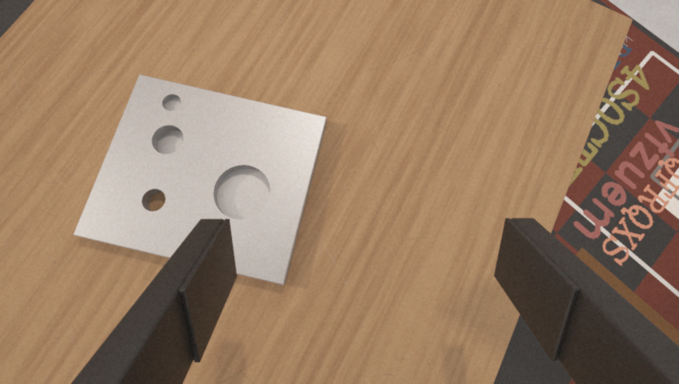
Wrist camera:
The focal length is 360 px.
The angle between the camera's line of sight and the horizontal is 76 degrees.
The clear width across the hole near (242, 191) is 3 cm.
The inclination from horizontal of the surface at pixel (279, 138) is 0 degrees.
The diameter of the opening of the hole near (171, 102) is 1 cm.
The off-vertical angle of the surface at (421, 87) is 90 degrees.
